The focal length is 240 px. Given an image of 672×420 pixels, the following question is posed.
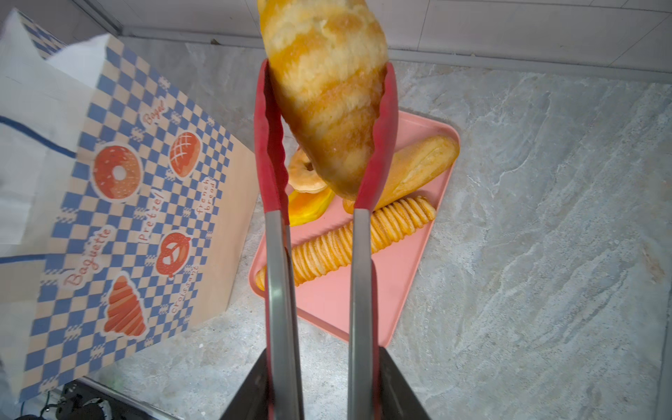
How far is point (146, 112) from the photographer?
0.227 m

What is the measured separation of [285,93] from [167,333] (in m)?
0.332

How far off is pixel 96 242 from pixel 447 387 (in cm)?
48.1

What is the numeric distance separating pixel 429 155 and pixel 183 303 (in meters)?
0.412

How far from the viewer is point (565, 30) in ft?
1.145

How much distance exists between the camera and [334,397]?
1.299 feet

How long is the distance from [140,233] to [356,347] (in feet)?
0.874

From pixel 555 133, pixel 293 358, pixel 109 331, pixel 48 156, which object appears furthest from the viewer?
pixel 555 133

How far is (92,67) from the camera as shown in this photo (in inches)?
7.40

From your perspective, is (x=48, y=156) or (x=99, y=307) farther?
(x=99, y=307)

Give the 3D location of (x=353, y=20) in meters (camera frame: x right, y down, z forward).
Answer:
(0.012, -0.082, 0.102)

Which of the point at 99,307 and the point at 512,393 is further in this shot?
the point at 512,393

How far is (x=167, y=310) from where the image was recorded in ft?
0.987

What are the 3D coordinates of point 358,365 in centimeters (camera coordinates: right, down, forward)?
(1.0, 4.2, 7.5)

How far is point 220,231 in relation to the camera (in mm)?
372

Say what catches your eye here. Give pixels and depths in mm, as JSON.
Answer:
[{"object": "golden croissant", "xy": [327, 90], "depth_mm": 105}]

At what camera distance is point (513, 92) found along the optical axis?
0.399 metres

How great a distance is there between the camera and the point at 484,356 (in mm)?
363
